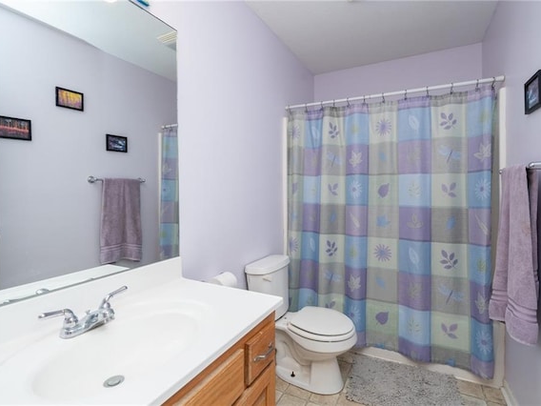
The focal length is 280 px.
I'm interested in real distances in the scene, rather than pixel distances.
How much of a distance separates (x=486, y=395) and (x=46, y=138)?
2587 millimetres

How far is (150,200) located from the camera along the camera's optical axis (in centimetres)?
127

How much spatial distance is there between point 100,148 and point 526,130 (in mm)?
1934

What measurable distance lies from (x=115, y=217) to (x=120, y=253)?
146 millimetres

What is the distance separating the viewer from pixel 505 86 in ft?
5.40

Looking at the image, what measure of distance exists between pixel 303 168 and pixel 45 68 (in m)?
1.70

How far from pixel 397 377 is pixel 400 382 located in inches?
1.8

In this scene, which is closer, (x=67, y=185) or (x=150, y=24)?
(x=67, y=185)

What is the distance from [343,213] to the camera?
83.4 inches

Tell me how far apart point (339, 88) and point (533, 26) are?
1703 mm

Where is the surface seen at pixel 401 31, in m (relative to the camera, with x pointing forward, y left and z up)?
(2.10, -1.01, 1.31)

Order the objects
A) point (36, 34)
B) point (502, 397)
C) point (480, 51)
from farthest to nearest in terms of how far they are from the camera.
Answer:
point (480, 51) → point (502, 397) → point (36, 34)

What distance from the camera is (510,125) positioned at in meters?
1.56

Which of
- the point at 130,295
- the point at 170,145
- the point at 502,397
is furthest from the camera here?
the point at 502,397

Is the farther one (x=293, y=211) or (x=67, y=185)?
(x=293, y=211)

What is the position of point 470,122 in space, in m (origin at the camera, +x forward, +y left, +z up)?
(1.73, -1.29, 0.52)

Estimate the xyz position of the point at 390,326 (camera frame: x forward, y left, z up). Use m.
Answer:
(1.98, -0.87, -0.89)

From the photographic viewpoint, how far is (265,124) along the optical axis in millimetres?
2060

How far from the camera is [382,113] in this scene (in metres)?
1.97

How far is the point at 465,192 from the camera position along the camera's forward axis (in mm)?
1756

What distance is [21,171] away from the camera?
0.85m

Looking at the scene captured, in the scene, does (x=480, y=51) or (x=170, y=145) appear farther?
(x=480, y=51)

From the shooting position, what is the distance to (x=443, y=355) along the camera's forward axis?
6.00ft
